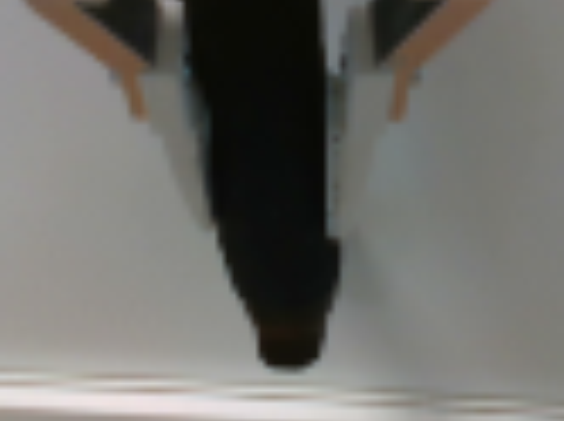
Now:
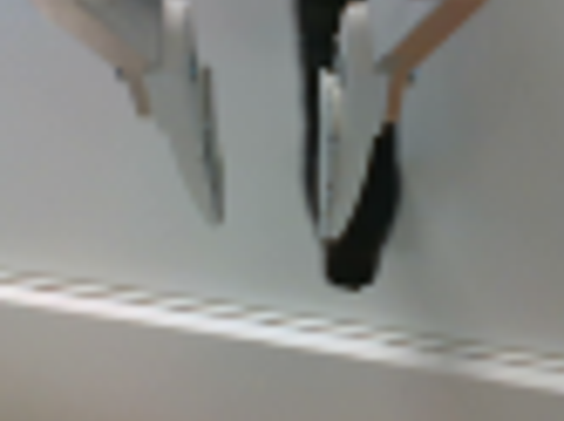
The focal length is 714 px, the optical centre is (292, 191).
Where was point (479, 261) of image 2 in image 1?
[35, 289]
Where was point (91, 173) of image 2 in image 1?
out of view
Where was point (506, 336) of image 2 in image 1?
[99, 362]
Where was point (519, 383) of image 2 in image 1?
[118, 410]
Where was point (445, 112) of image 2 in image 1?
out of view
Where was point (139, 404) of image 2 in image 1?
out of view
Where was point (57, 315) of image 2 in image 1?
out of view
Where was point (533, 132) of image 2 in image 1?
[10, 151]
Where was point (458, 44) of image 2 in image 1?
out of view
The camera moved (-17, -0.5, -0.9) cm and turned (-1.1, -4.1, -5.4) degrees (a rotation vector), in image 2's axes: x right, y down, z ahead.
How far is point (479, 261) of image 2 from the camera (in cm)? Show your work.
Same point in image 1: (35, 289)
Lens distortion: small
Without the rotation = (35, 289) rotated by (1.1, 4.1, 5.4) degrees = (85, 251)
Disparity in x = 85 − 479 = -394 px
Pixels from centre = 85 − 292 = -207 px
Depth = (focal length × move right − pixels from centre × move ahead) ÷ disparity = (714 × (-17) − (-207) × (-0.9)) ÷ (-394) = (-12138 − 186.3) ÷ (-394) = -12324.3 ÷ (-394) = 31.3 cm
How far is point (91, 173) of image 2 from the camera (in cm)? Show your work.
Same point in image 1: out of view, so can't triangulate
Depth ≈ 33.4 cm
